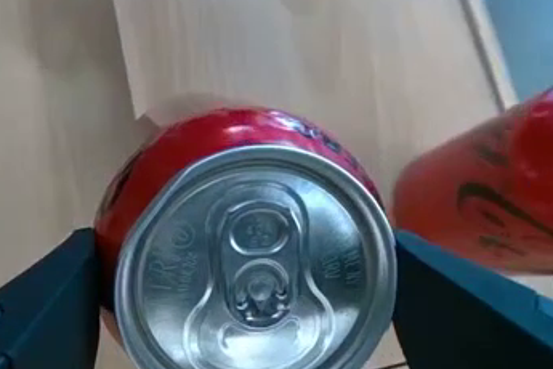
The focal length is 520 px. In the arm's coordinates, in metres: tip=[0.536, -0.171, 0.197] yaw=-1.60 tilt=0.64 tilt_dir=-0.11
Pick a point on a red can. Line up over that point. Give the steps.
Red can: at (249, 258)
Going straight down, the gripper lands at: (256, 251)
Gap right in the picture ~ -0.004 m
Gap up in the picture ~ -0.003 m
Picture right, in the arm's axes = (cos(yaw), sin(yaw)) = (cos(-1.60), sin(-1.60)) = (-0.029, -1.000)
Picture up, in the arm's axes = (-sin(yaw), cos(yaw)) = (1.000, -0.029)
Move = gap right * picture right + gap up * picture up = -0.004 * (-0.029, -1.000) + (-0.003) * (1.000, -0.029) = (-0.003, 0.004) m
New position = tip + move = (0.536, -0.171) + (-0.003, 0.004) = (0.533, -0.167) m
Length of the move = sqrt((-0.003)**2 + 0.004**2) = 0.005 m
Already lined up (within 0.02 m)? 0.005 < 0.02, so yes
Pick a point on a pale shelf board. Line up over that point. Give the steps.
Pale shelf board: at (197, 20)
Going straight down, the gripper lands at: (256, 251)
Gap right in the picture ~ -0.007 m
Gap up in the picture ~ 0.143 m
Picture right, in the arm's axes = (cos(yaw), sin(yaw)) = (cos(-1.60), sin(-1.60)) = (-0.029, -1.000)
Picture up, in the arm's axes = (-sin(yaw), cos(yaw)) = (1.000, -0.029)
Move = gap right * picture right + gap up * picture up = -0.007 * (-0.029, -1.000) + 0.143 * (1.000, -0.029) = (0.143, 0.003) m
New position = tip + move = (0.536, -0.171) + (0.143, 0.003) = (0.679, -0.168) m
Length of the move = sqrt(0.143**2 + 0.003**2) = 0.143 m
Already lined up (within 0.02 m)? 0.143 >= 0.02, so no
